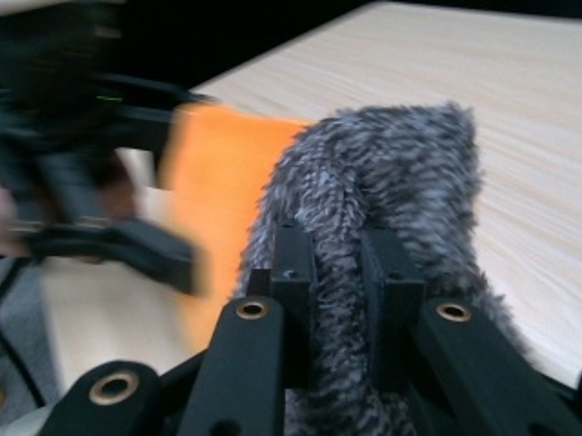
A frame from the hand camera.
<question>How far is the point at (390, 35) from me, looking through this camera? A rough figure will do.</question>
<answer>21 inches</answer>
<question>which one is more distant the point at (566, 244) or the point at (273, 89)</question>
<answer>The point at (273, 89)</answer>
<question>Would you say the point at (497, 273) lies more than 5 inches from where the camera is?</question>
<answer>Yep</answer>
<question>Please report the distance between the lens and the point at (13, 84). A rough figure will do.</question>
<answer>6 inches</answer>
